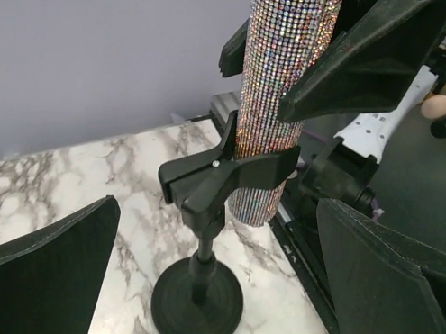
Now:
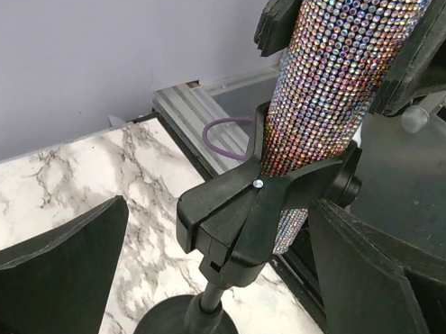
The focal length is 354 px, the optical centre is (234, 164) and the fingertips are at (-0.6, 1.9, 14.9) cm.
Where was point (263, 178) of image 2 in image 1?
[221, 160]
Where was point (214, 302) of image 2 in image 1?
[207, 255]
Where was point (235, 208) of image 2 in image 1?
[196, 177]
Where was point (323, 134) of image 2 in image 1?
[264, 134]
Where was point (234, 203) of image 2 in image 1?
[197, 174]
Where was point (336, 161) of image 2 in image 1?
[274, 155]
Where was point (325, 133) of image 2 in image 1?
[265, 134]
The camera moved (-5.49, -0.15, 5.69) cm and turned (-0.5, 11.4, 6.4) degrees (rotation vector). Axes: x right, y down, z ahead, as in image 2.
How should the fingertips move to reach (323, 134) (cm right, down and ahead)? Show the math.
Match in image 1: (264, 134)
Lens distortion: small
With the camera's turn undone = (264, 134) rotated by (0.5, -11.4, -6.4) degrees = (190, 132)
Parallax in x = 190 - 323 = -133 px
Pixels from centre = 190 - 234 = -44 px
Depth = (focal length * move right - pixels from centre * move ahead) / parallax = (354 * (-5.49) - (-44) * 5.69) / (-133) = (-1943.46 - (-250.36)) / (-133) = -1693.1 / (-133) = 12.7 cm
Right of the camera = (x - centre x) * depth / focal length = (323 - 234) * 12.7 / 354 = 3.2 cm
Down from the camera = (y - centre y) * depth / focal length = (134 - 164) * 12.7 / 354 = -1.1 cm
From the fingertips = (right, down, depth) - fingertips = (3.2, -1.1, 12.7) - (-0.6, 1.9, 14.9) = (3.8, -3.0, -2.2) cm
Is that point where the fingertips would close? no
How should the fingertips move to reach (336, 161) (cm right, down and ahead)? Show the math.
Match in image 1: (274, 155)
Lens distortion: small
With the camera's turn undone = (274, 155) rotated by (0.5, -11.4, -6.4) degrees = (202, 151)
Parallax in x = 202 - 336 = -134 px
Pixels from centre = 202 - 234 = -32 px
Depth = (focal length * move right - pixels from centre * move ahead) / parallax = (354 * (-5.49) - (-32) * 5.69) / (-134) = (-1943.46 - (-182.08)) / (-134) = -1761.38 / (-134) = 13.1 cm
Right of the camera = (x - centre x) * depth / focal length = (336 - 234) * 13.1 / 354 = 3.8 cm
Down from the camera = (y - centre y) * depth / focal length = (161 - 164) * 13.1 / 354 = -0.1 cm
From the fingertips = (right, down, depth) - fingertips = (3.8, -0.1, 13.1) - (-0.6, 1.9, 14.9) = (4.4, -2.0, -1.8) cm
Is that point where the fingertips would close? no
